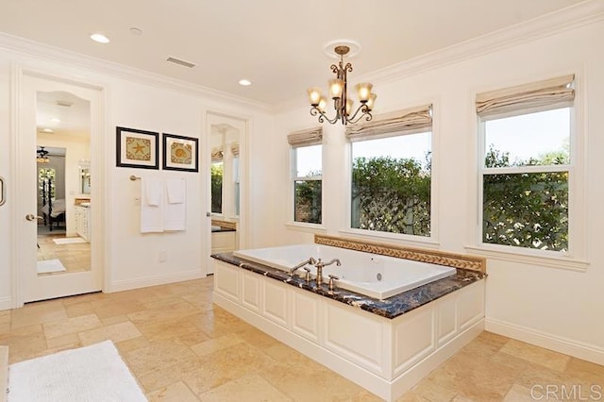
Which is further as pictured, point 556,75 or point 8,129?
point 8,129

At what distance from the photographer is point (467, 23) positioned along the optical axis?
2.68 metres

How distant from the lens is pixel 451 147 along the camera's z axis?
3.19 metres

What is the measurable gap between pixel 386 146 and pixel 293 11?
189 centimetres

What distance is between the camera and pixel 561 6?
2.42 meters

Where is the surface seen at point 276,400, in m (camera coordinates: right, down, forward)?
(-0.15, 1.15, 1.90)

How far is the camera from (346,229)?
418 centimetres

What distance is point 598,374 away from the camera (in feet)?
7.34

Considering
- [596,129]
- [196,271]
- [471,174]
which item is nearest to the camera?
[596,129]

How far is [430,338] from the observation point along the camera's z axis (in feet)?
7.39

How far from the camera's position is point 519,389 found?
2.04m

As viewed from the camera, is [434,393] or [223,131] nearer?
[434,393]

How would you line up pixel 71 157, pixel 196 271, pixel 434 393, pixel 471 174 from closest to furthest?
pixel 434 393, pixel 471 174, pixel 71 157, pixel 196 271

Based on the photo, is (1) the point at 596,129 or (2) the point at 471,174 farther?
(2) the point at 471,174

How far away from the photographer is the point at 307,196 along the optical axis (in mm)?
4891

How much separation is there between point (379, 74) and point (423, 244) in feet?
6.37

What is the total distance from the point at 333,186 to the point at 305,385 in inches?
105

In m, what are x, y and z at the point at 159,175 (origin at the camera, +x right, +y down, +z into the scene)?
(-1.81, -0.33, 4.22)

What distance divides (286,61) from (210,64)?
854mm

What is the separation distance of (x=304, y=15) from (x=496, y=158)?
2.07 metres

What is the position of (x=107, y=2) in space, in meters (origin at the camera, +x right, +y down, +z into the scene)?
(-1.46, -1.49, 2.49)

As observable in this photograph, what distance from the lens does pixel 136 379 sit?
82.3 inches

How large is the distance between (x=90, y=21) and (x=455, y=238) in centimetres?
375
